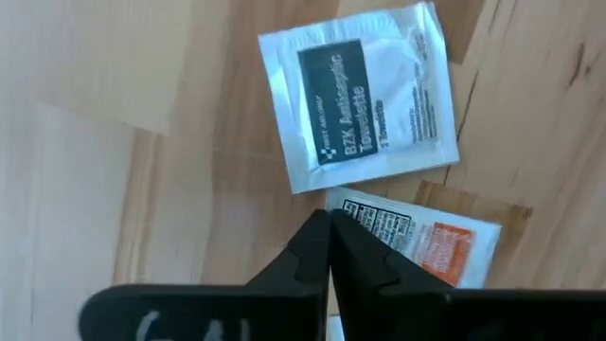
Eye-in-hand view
To grasp the white packet located at 356,66, the gripper must open about 58 millimeters.
Seen from the camera, the white packet located at 356,66 lies at a depth of 99 millimeters.
